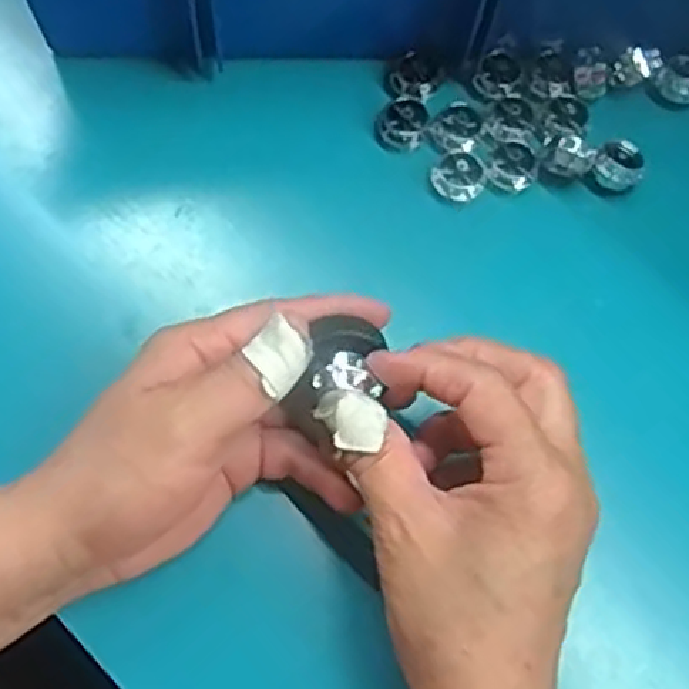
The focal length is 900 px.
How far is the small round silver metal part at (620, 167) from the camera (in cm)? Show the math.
Edge pixels: (618, 139), (618, 194)
Actual size ≈ 2.6 cm
Size in the image = 194 - 139 = 55 px
Depth = focal length · actual size / size in the image = 900 · 2.6 / 55 = 42.5 cm
